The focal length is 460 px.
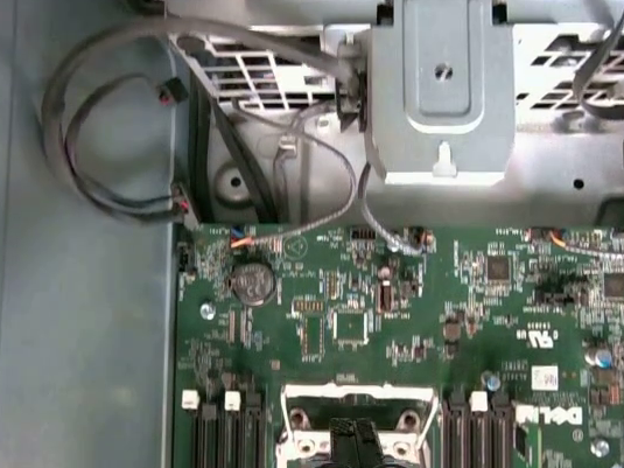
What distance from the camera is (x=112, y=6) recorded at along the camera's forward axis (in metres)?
0.175

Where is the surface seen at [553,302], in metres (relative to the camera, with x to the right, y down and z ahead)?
(0.118, 0.034, 0.222)

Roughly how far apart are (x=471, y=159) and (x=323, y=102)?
10.0cm

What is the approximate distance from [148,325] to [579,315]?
20.8cm

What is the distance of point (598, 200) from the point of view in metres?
0.242

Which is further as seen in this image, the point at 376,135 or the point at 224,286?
the point at 224,286

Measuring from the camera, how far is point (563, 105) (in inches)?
9.21

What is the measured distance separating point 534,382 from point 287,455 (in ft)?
0.418

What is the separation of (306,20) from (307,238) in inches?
4.23

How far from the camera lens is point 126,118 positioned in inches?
7.29

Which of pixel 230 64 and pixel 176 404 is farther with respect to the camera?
pixel 176 404

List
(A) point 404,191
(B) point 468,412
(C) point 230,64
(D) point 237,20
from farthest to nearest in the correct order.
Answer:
(A) point 404,191 → (B) point 468,412 → (C) point 230,64 → (D) point 237,20

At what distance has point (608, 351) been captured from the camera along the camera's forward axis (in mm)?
215

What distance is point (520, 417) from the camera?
0.205 metres

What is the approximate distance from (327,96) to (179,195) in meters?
0.087

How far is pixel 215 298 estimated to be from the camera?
0.777 ft

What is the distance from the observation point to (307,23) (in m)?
0.161

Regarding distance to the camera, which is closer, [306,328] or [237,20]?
[237,20]

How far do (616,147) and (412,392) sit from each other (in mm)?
171

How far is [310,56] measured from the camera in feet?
0.501

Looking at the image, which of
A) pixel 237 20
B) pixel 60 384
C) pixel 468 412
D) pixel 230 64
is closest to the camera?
pixel 60 384

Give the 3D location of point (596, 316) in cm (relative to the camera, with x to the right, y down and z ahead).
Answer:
(14.2, 4.1, 22.4)

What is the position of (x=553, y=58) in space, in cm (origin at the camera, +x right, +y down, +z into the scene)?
(9.6, -7.0, 18.1)
